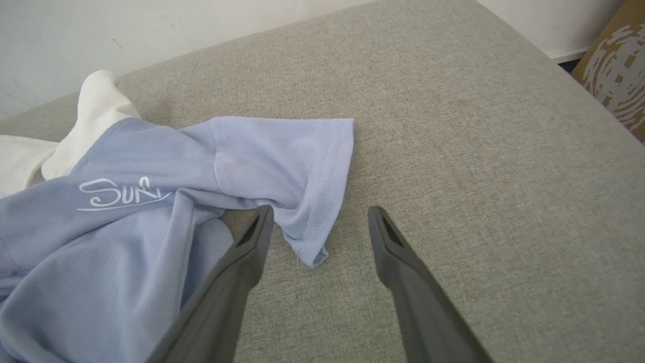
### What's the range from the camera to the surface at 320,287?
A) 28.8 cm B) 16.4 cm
B

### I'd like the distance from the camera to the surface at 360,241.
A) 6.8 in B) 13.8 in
A

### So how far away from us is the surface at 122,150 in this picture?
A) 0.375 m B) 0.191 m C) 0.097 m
B

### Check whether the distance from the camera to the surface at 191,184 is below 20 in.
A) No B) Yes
B

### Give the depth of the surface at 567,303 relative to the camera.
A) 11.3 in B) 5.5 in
B

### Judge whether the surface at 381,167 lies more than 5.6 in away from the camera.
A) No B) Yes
B

